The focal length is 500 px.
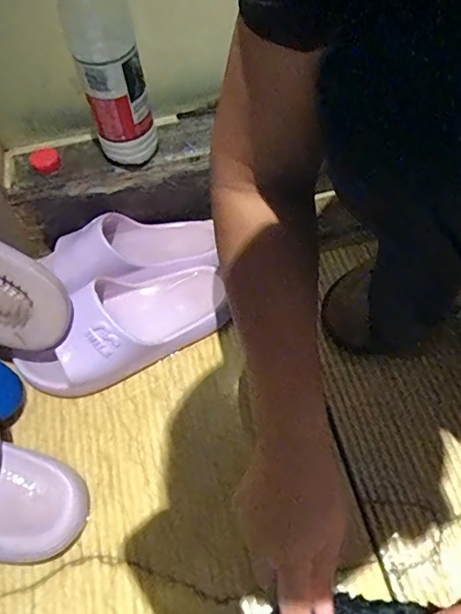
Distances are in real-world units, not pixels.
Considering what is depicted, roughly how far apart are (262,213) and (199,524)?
0.301m

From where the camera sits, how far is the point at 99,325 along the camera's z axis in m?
0.507

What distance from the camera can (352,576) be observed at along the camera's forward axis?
0.437m

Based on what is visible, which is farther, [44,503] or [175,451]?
[175,451]

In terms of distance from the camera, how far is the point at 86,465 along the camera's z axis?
502mm

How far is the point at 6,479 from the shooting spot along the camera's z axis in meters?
0.452

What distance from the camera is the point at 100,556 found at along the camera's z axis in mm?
461

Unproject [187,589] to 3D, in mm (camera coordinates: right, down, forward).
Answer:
(-38, 249, 446)

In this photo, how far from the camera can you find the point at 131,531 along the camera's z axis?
0.470m

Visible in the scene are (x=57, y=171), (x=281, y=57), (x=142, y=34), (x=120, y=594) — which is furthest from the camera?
(x=57, y=171)

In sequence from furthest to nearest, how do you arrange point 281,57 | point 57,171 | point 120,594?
point 57,171
point 120,594
point 281,57

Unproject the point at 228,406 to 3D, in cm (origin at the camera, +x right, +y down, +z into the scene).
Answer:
(-0.2, 10.3, 51.8)

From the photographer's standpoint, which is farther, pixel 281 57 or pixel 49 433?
pixel 49 433

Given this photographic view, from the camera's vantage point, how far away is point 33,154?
570mm

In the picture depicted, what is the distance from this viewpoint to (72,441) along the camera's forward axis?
517mm

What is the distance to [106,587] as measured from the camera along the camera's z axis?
44.7 cm

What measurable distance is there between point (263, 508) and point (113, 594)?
5.90 inches

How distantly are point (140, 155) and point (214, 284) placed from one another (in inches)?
6.46

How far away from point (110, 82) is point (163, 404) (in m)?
0.323

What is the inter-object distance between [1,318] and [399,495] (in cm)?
41.8

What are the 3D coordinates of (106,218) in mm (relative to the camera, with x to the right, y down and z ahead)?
(-148, -106, 605)

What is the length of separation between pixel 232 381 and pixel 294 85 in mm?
298

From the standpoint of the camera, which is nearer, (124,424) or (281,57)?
(281,57)
